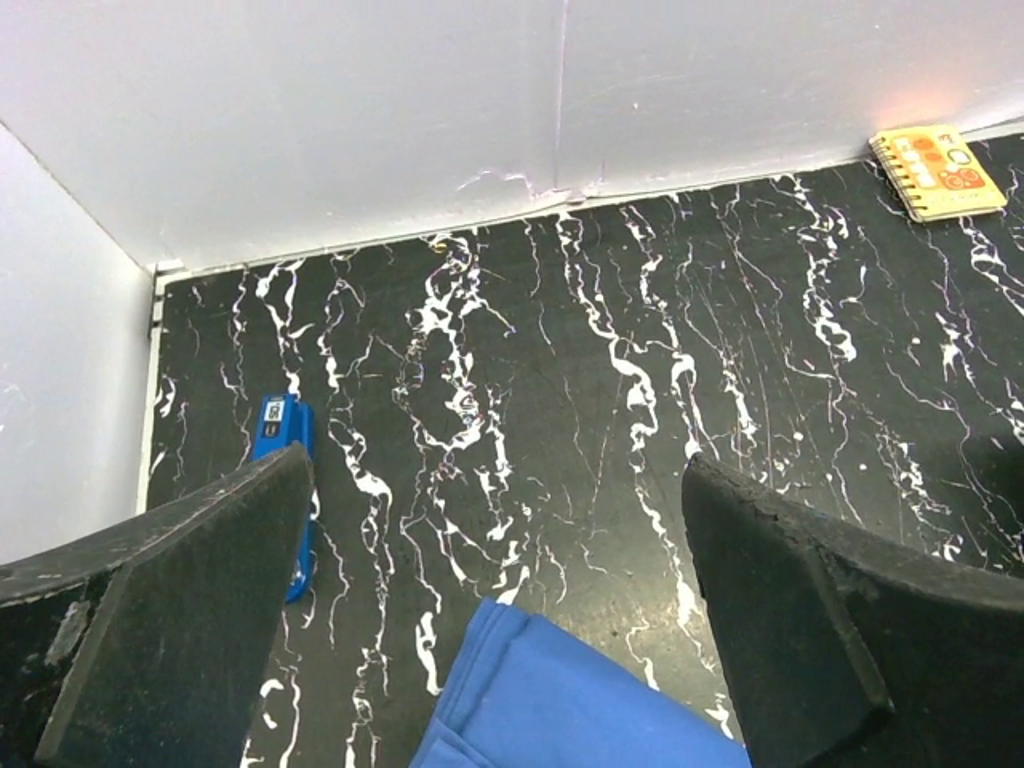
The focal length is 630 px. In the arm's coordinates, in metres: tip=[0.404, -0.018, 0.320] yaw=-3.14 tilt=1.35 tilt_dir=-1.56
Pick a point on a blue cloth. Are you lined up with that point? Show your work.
Blue cloth: pixel (532, 696)
Where the gripper would land if lowered vertically: (515, 618)
Offset right in the image ≈ 0.009 m
Offset up in the image ≈ -0.044 m
Image right, in the arm's axes = (cos(yaw), sin(yaw)) = (cos(-3.14), sin(-3.14)) = (-1.000, -0.002)
Image up, in the arm's axes = (-sin(yaw), cos(yaw)) = (0.002, -1.000)
Move = offset right × image right + offset up × image up = 0.009 × (-1.000, -0.002) + (-0.044) × (0.002, -1.000) = (-0.009, 0.044) m
Target = tip + move = (0.404, -0.018) + (-0.009, 0.044) = (0.395, 0.026) m
Distance to move = √((-0.009)² + 0.044²) = 0.045 m
Lined up (within 0.02 m)? 0.045 ≥ 0.02, so no
